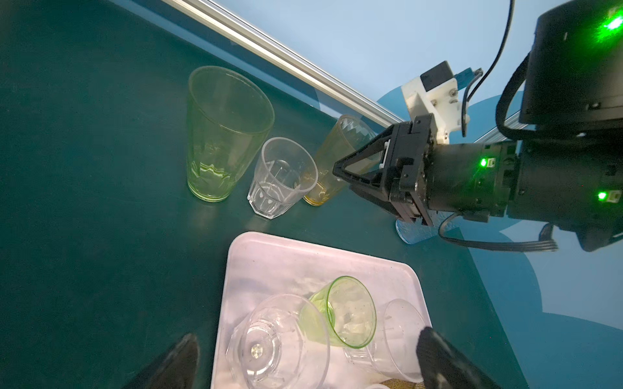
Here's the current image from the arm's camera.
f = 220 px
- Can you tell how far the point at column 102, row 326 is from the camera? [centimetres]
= 19.4
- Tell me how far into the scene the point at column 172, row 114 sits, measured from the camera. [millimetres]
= 321
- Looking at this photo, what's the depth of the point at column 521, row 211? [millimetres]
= 148
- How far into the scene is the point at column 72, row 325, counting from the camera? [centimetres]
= 18.6
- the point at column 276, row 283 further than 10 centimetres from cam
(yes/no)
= Yes.
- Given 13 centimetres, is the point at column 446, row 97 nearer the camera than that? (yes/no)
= No.
